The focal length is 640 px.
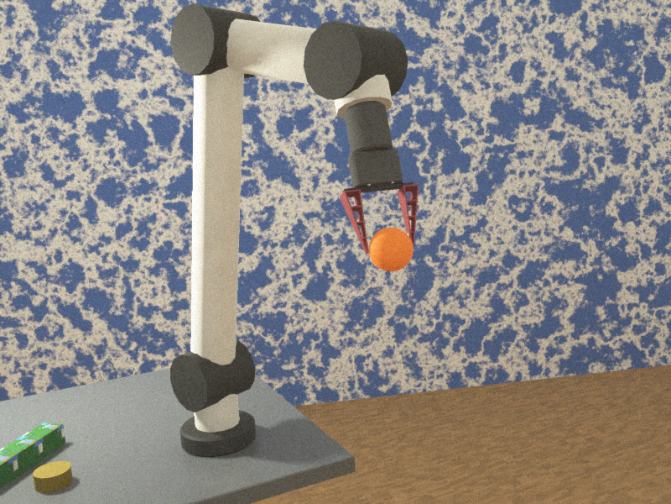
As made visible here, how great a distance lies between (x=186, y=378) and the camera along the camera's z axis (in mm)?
1133

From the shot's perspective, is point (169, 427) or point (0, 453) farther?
point (169, 427)

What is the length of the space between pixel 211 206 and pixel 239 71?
0.219m

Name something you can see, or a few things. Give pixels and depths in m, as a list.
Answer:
- cap (52,476): 1.039 m

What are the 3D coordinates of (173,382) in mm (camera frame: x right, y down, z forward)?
(-292, 235, 1161)

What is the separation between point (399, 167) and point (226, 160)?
0.306m

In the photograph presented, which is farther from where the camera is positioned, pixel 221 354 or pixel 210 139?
pixel 221 354

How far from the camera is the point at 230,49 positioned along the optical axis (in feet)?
3.212

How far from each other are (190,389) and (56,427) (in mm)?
292

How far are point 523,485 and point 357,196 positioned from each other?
220.7cm

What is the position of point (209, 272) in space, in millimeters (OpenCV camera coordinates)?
(-213, 35, 1086)

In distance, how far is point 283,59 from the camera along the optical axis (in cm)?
94.0

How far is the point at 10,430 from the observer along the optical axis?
1.303 meters

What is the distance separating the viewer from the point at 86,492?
40.65 inches

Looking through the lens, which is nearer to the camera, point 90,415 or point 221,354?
point 221,354

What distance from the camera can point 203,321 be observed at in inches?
43.65

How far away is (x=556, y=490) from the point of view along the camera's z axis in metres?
2.622

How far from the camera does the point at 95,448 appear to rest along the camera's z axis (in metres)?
1.192
